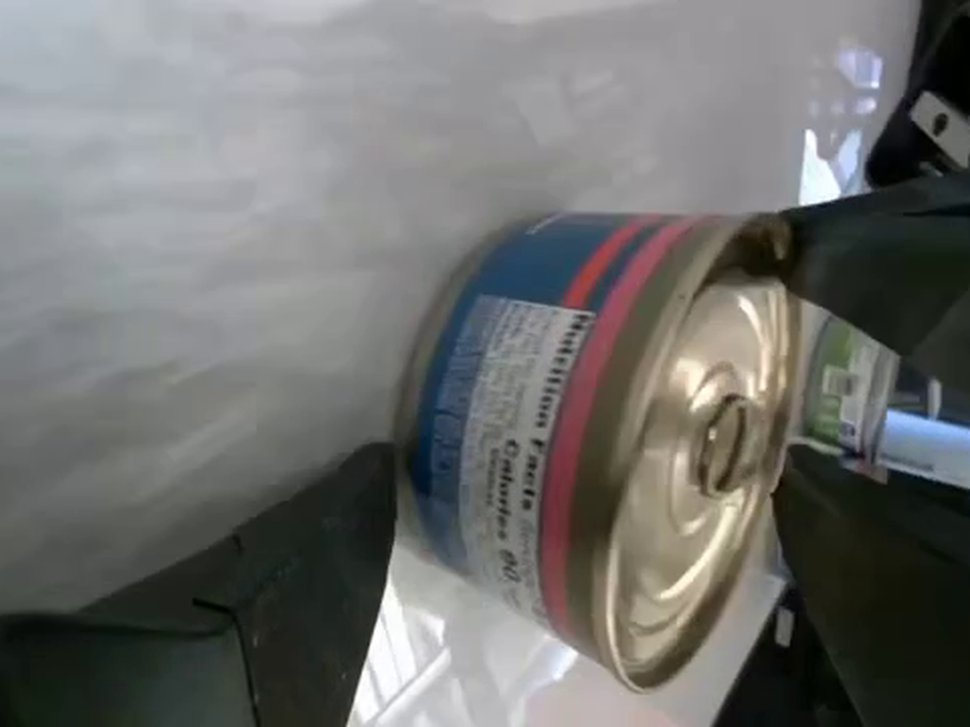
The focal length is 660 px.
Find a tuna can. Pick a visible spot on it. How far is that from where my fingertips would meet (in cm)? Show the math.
Where the fingertips would meet: pixel (582, 484), depth ≈ 11.0 cm
Tuna can: pixel (593, 425), depth ≈ 9.0 cm
Ahead = object depth - fingertip depth = 9.0 - 11.0 = -2.0 cm
Right of the fingertips ≈ 0.0 cm
Down from the fingertips ≈ -1.2 cm
Distance = sqrt(ahead^2 + right^2 + down^2) = sqrt((-2.0)^2 + 0.0^2 + (-1.2)^2) = 2.3 cm
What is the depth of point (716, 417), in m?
0.111
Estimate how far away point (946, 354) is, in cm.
13.6
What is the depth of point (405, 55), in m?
0.091
